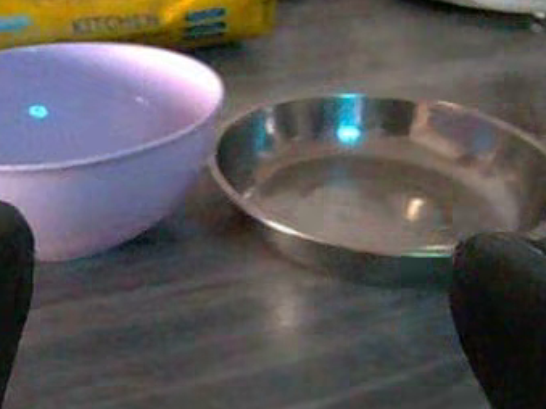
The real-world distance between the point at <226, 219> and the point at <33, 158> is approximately 94mm.
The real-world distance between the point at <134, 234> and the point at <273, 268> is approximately 56mm.
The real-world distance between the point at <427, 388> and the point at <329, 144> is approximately 157mm.
